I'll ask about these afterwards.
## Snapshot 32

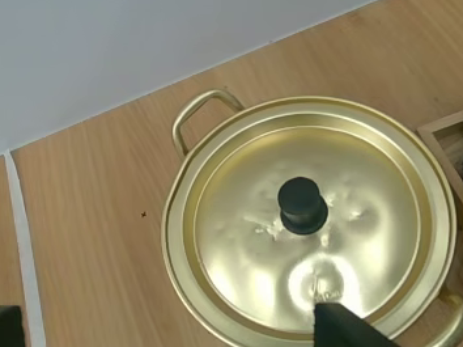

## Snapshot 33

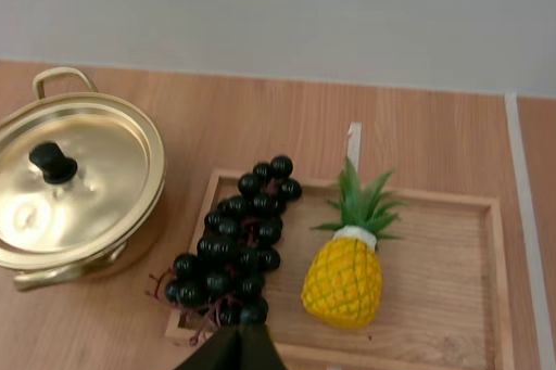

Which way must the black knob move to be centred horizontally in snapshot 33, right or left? right
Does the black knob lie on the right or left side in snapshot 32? right
